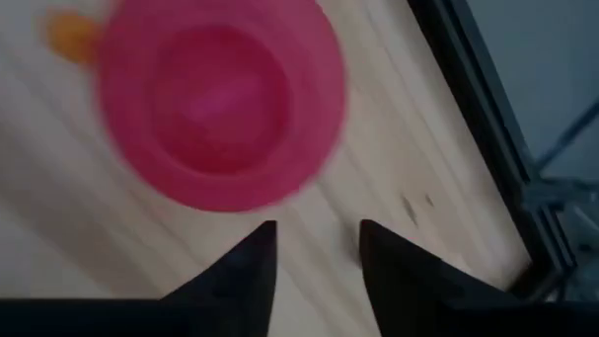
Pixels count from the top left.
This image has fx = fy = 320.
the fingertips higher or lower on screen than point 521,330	higher
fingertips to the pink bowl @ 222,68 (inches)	5
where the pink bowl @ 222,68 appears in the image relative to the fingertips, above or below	above
